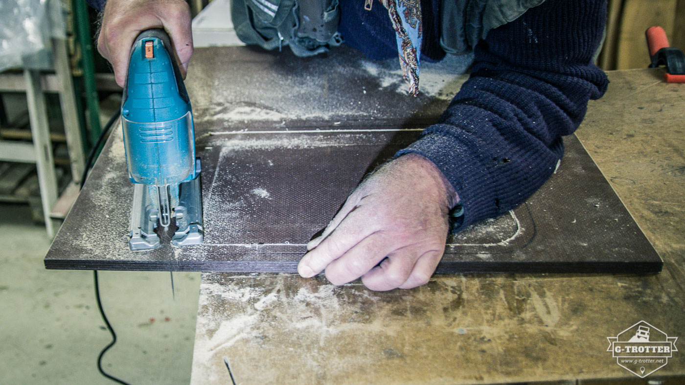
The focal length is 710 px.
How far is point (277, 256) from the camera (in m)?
0.67
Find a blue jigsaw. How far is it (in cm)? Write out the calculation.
Pixel: (160, 146)
Edges: (150, 31), (174, 244)
Size in pixels = √((174 - 150)² + (244 - 31)²) = 214 px
Real size ≈ 20.0 cm
Depth = focal length · real size / size in pixels = 710 · 20.0 / 214 = 66.4 cm
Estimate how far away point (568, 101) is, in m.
0.77
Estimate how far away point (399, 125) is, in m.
0.88
